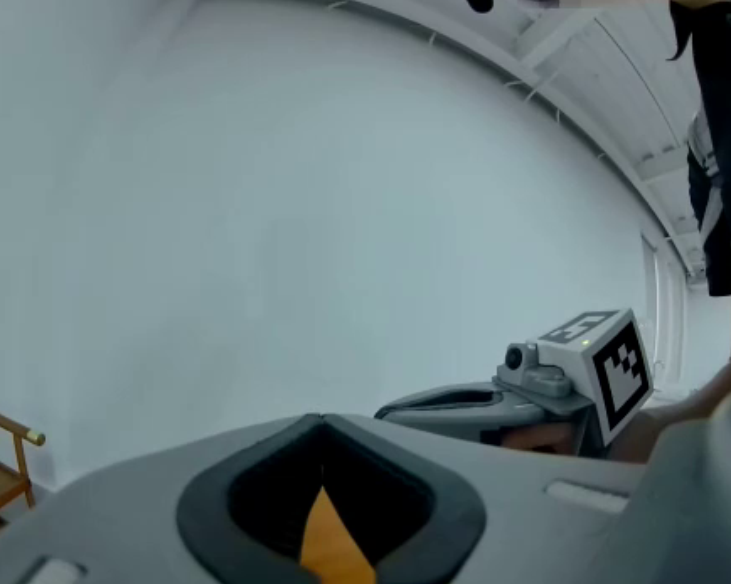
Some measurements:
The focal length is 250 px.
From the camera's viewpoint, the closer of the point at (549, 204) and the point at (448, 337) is the point at (448, 337).
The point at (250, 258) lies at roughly 73.3 cm from the camera.
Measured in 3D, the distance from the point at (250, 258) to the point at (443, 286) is 71.7 cm.
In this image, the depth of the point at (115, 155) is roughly 55.9 cm.
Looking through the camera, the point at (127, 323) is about 56.8 cm away.
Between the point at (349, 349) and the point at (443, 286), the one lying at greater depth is the point at (443, 286).
